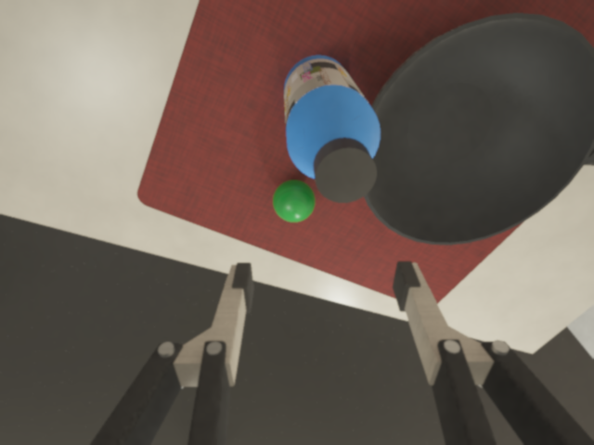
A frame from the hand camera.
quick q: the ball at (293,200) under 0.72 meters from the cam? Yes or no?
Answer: Yes
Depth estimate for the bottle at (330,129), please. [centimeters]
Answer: ~18 centimeters
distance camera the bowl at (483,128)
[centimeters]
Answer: ~32 centimeters
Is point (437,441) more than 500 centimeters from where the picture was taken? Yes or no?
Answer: No
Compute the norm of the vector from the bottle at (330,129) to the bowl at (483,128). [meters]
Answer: ~0.21 meters
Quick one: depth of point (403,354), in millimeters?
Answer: ~1826 millimeters
